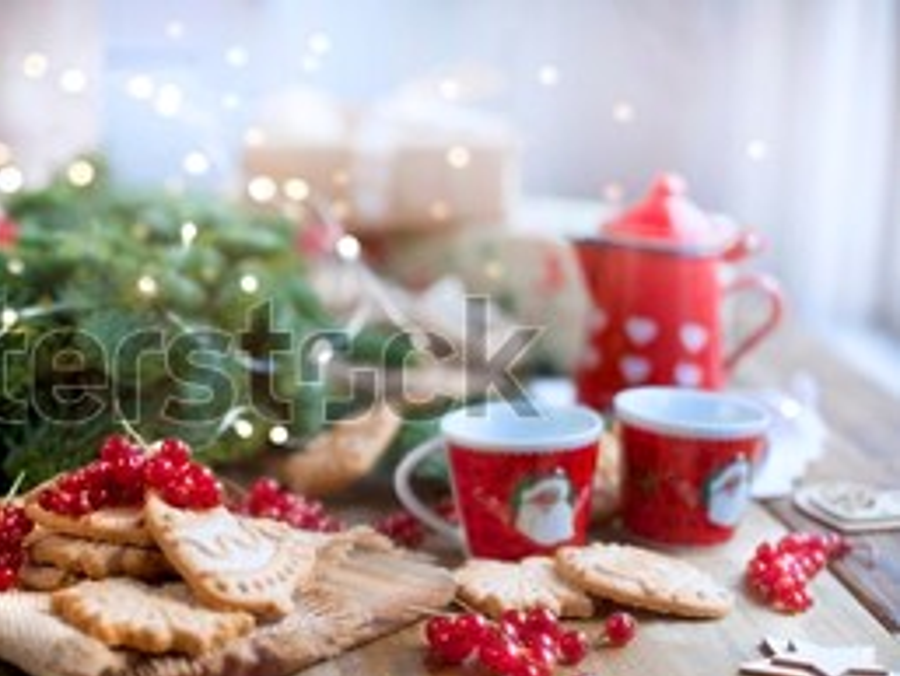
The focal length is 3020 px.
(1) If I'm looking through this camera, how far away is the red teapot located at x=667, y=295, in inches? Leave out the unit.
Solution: 52.5
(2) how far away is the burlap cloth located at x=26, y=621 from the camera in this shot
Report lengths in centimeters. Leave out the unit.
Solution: 103.2
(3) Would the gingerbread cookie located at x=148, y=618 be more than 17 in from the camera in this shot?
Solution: Yes
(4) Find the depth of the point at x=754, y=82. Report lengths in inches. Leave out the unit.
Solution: 68.5
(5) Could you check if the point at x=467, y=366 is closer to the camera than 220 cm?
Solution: Yes
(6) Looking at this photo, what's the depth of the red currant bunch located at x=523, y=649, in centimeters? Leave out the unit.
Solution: 104.2
